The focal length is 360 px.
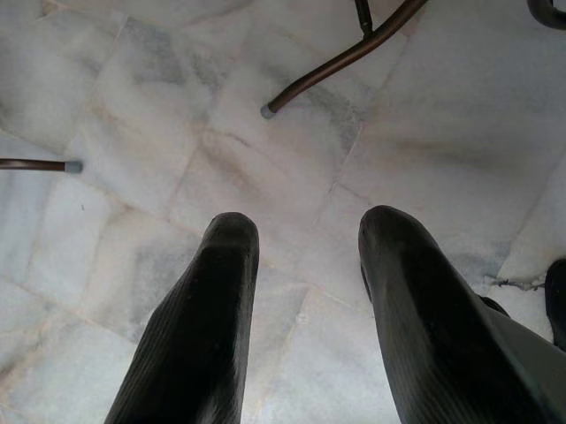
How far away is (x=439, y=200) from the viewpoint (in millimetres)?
633

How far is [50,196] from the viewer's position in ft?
2.507

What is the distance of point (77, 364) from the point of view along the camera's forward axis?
728 mm

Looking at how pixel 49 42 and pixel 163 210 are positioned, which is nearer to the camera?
pixel 163 210

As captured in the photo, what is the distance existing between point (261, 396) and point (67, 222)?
528 millimetres

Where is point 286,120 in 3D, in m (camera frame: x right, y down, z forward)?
(0.004, -0.172, 0.684)

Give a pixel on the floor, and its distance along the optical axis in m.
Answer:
(177, 133), 0.722 m

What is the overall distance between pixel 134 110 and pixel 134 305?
397mm

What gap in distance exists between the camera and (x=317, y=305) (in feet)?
2.137

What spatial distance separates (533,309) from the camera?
60.0 cm

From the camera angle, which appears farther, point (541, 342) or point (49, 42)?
point (49, 42)

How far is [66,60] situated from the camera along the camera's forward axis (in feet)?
2.630

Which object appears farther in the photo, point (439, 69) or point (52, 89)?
point (52, 89)

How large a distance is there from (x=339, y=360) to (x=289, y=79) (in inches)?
20.87

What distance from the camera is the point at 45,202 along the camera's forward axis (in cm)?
76.5

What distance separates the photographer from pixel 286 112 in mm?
685

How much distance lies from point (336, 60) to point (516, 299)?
19.67 inches

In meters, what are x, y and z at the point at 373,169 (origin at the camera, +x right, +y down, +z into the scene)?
(0.161, -0.076, 0.652)
